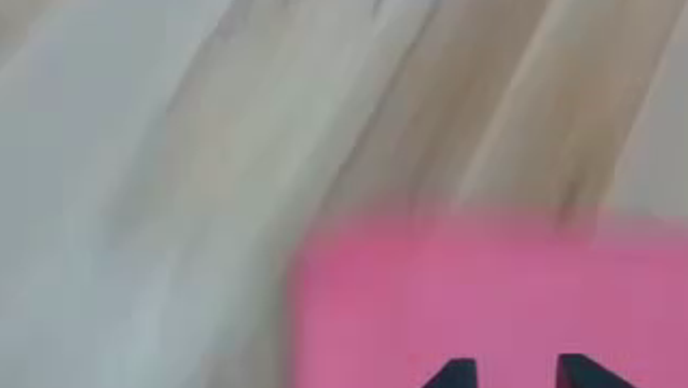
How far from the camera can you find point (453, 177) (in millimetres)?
217

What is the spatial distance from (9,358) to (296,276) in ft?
0.250

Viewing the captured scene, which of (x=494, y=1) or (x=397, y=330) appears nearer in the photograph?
(x=397, y=330)

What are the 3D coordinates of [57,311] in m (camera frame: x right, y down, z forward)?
(-0.075, 0.032, 0.196)

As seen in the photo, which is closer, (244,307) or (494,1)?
(244,307)

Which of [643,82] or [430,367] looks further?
[643,82]

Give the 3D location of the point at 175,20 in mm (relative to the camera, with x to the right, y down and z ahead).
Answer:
(-49, -51, 224)

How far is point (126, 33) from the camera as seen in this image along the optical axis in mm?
222

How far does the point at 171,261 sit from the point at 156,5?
0.079 meters

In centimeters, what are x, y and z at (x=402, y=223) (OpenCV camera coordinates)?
(1.8, 0.9, 21.1)

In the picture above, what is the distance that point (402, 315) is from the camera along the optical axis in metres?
0.202

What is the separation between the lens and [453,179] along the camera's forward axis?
0.710ft

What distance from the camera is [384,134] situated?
219 millimetres

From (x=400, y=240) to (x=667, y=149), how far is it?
0.098 m

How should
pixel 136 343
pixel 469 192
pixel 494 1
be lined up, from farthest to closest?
pixel 494 1 → pixel 469 192 → pixel 136 343

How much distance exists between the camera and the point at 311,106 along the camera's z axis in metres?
0.220

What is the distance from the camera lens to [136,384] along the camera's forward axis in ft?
0.629

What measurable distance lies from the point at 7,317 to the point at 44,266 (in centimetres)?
1.6

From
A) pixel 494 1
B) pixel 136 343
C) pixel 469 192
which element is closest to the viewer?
pixel 136 343

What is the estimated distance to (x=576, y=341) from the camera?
20.2 centimetres

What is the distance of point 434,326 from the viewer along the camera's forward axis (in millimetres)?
201

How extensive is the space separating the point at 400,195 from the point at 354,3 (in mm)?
65

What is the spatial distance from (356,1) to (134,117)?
0.254 feet
